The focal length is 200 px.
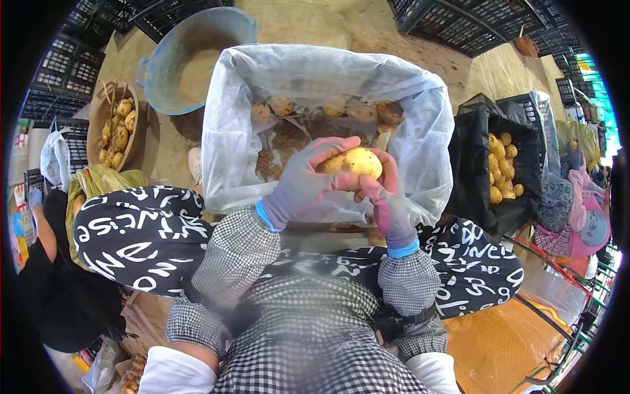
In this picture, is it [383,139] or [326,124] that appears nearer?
[383,139]

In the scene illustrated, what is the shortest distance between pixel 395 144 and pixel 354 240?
10.92 inches

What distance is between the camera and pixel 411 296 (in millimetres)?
288

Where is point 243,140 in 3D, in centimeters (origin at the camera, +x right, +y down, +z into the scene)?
(-16.1, -13.0, 39.7)

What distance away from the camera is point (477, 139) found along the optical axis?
43.1 cm

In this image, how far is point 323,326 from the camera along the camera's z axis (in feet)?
0.883

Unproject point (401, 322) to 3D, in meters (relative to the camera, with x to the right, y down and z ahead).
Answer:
(0.150, 0.221, 0.297)

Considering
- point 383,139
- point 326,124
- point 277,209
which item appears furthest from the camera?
point 326,124

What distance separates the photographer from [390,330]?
1.012 ft

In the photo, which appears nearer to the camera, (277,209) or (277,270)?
(277,209)

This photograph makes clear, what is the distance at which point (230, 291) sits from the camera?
0.249m

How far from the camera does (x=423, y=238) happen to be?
1.542 ft

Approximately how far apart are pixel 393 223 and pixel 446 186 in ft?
0.659

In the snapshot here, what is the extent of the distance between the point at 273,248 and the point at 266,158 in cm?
37.5

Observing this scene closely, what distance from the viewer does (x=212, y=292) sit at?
24.1 centimetres

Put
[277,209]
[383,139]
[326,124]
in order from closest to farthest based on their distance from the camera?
[277,209] → [383,139] → [326,124]

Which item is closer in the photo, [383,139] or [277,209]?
[277,209]

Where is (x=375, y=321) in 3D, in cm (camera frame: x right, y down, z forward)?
(10.9, 23.0, 32.7)

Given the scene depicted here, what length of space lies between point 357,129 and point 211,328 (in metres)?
0.615

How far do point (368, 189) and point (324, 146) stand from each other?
0.084 m

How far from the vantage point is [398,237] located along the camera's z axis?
0.983 ft

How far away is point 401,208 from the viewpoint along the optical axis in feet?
0.948

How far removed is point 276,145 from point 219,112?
0.884 feet
